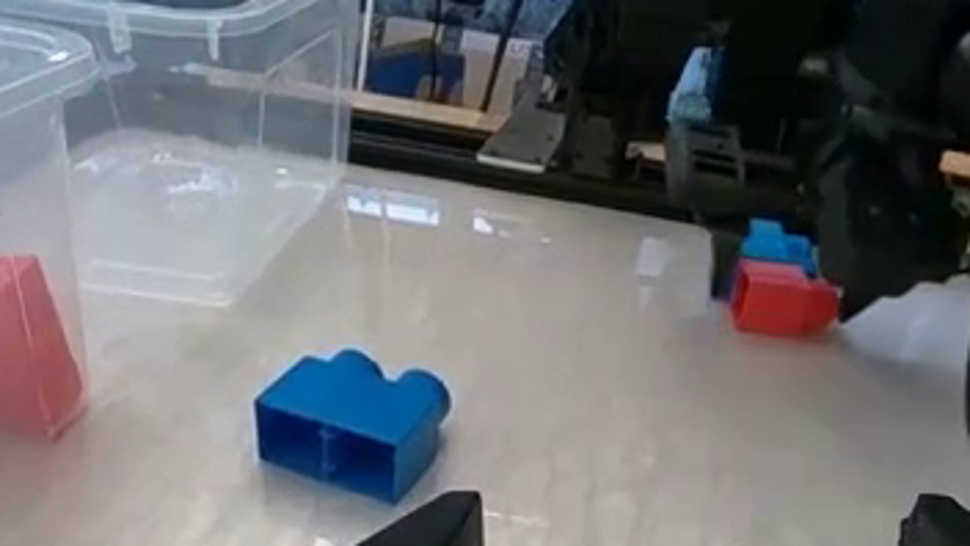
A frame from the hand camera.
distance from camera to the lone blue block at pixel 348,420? 343mm
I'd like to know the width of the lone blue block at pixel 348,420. 72mm
